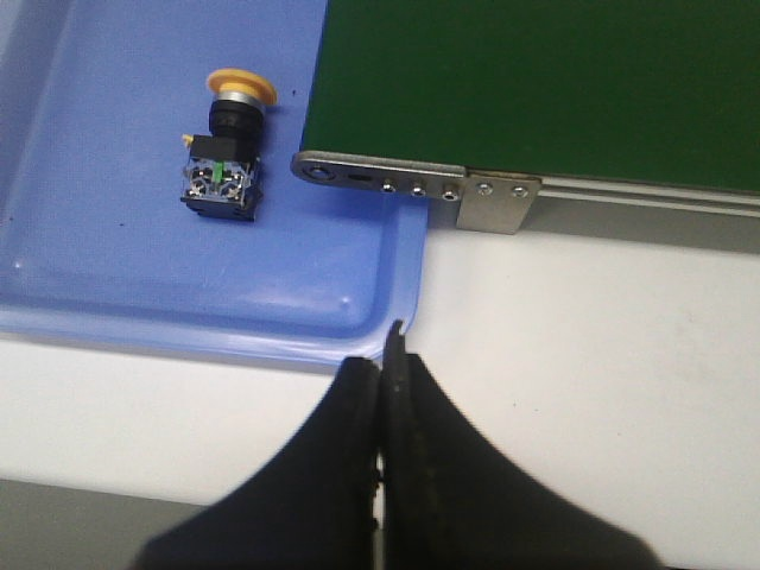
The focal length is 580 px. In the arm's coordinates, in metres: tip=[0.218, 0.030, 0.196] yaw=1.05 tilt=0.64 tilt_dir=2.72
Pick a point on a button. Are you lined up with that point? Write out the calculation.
Button: pixel (223, 153)
Going straight down, the gripper lands at: (392, 428)
Gap right in the image: about -0.092 m
Gap up in the image: about 0.138 m
Image right, in the arm's axes = (cos(yaw), sin(yaw)) = (cos(1.05), sin(1.05)) = (0.498, 0.867)
Image up, in the arm's axes = (-sin(yaw), cos(yaw)) = (-0.867, 0.498)
Move = gap right * image right + gap up * image up = -0.092 * (0.498, 0.867) + 0.138 * (-0.867, 0.498) = (-0.165, -0.011) m
Goal = tip + move = (0.218, 0.030) + (-0.165, -0.011) = (0.053, 0.019) m
Length of the move = sqrt((-0.165)^2 + (-0.011)^2) = 0.165 m
Lined up (within 0.02 m)? 0.165 >= 0.02, so no
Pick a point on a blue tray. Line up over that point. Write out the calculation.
Blue tray: pixel (144, 286)
Going straight down, the gripper lands at: (392, 428)
Gap right in the image: about -0.138 m
Gap up in the image: about 0.071 m
Image right, in the arm's axes = (cos(yaw), sin(yaw)) = (cos(1.05), sin(1.05)) = (0.498, 0.867)
Image up, in the arm's axes = (-sin(yaw), cos(yaw)) = (-0.867, 0.498)
Move = gap right * image right + gap up * image up = -0.138 * (0.498, 0.867) + 0.071 * (-0.867, 0.498) = (-0.130, -0.084) m
Goal = tip + move = (0.218, 0.030) + (-0.130, -0.084) = (0.088, -0.054) m
Length of the move = sqrt((-0.130)^2 + (-0.084)^2) = 0.155 m
Already lined up (within 0.02 m)? 0.155 >= 0.02, so no
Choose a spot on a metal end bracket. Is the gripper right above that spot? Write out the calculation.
Metal end bracket: pixel (416, 185)
Going straight down, the gripper lands at: (392, 428)
Gap right in the image: about 0.009 m
Gap up in the image: about 0.107 m
Image right, in the arm's axes = (cos(yaw), sin(yaw)) = (cos(1.05), sin(1.05)) = (0.498, 0.867)
Image up, in the arm's axes = (-sin(yaw), cos(yaw)) = (-0.867, 0.498)
Move = gap right * image right + gap up * image up = 0.009 * (0.498, 0.867) + 0.107 * (-0.867, 0.498) = (-0.088, 0.061) m
Goal = tip + move = (0.218, 0.030) + (-0.088, 0.061) = (0.130, 0.091) m
Length of the move = sqrt((-0.088)^2 + 0.061^2) = 0.107 m
Lined up (within 0.02 m)? 0.107 >= 0.02, so no
